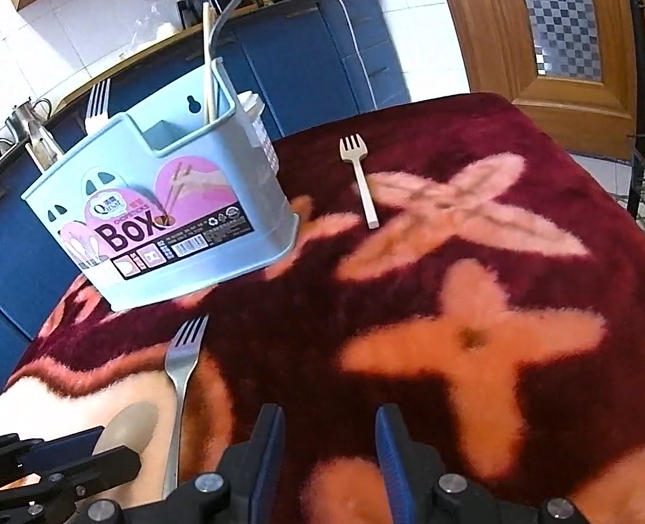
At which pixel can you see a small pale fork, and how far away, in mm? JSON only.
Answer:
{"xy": [357, 176], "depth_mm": 293}

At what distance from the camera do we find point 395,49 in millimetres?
1384

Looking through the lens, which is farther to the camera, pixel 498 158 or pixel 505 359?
pixel 498 158

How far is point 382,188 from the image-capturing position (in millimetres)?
276

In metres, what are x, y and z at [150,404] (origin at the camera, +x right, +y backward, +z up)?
(-0.097, -0.178, -0.076)

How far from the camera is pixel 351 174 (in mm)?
315

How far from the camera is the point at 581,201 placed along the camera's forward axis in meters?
0.190

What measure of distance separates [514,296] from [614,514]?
103 millimetres

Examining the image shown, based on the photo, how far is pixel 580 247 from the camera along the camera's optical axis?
159 millimetres

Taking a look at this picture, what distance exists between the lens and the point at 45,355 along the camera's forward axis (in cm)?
28.0

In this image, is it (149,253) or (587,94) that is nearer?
(149,253)

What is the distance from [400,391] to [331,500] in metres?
0.050

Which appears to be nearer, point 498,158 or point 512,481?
point 512,481

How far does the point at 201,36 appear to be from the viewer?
2.529 ft

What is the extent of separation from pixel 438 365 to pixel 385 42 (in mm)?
1546

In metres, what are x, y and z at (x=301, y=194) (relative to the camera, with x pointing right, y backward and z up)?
(-0.018, -0.318, 0.059)

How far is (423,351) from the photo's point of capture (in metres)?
0.144

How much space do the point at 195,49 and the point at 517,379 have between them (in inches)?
37.88
